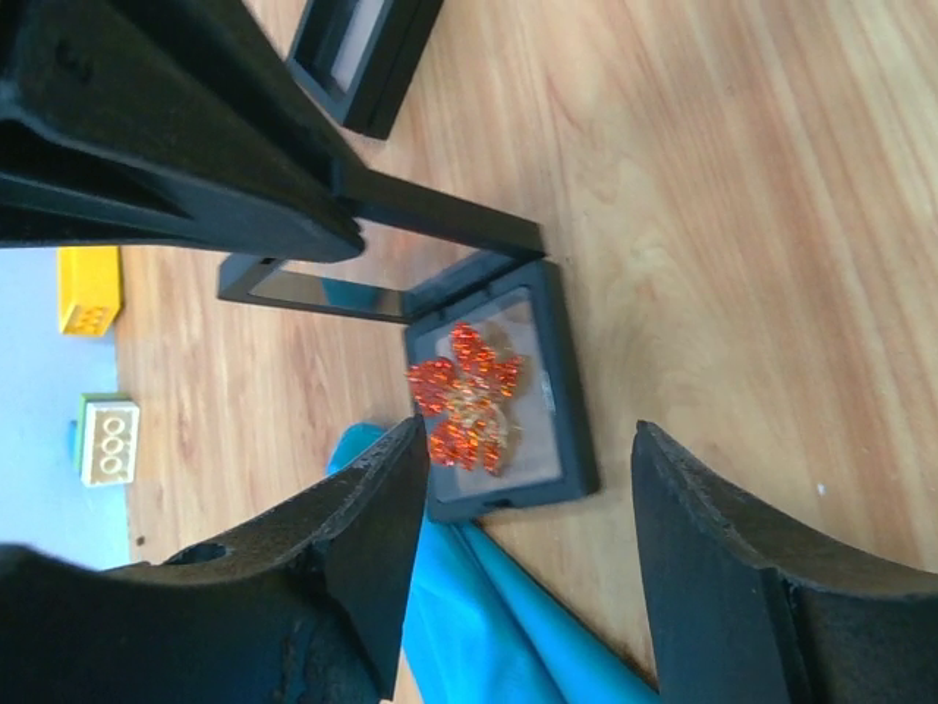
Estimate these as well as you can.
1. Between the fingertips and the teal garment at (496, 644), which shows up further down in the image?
the teal garment at (496, 644)
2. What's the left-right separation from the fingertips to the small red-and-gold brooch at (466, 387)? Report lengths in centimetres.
2.0 to the left
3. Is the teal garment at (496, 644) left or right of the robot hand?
left
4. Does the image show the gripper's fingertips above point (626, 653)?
yes
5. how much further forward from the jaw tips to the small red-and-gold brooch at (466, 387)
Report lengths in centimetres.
3.6
